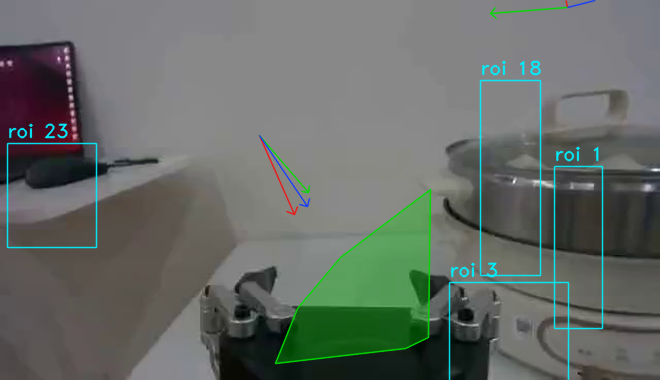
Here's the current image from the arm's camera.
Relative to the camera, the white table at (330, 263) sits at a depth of 0.629 m.
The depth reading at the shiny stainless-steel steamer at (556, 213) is 0.299 m.
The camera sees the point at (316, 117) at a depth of 0.693 m.
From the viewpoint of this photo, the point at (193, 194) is 0.762 m away.
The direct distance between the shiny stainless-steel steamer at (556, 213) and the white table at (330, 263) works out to 0.402 m.
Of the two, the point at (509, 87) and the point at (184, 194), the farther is the point at (184, 194).
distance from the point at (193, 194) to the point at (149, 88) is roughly 0.242 m
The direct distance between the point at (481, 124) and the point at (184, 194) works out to 0.646 m.
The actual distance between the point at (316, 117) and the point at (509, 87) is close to 0.374 m.
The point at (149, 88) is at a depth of 0.718 m.
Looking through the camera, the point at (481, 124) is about 0.660 m away.
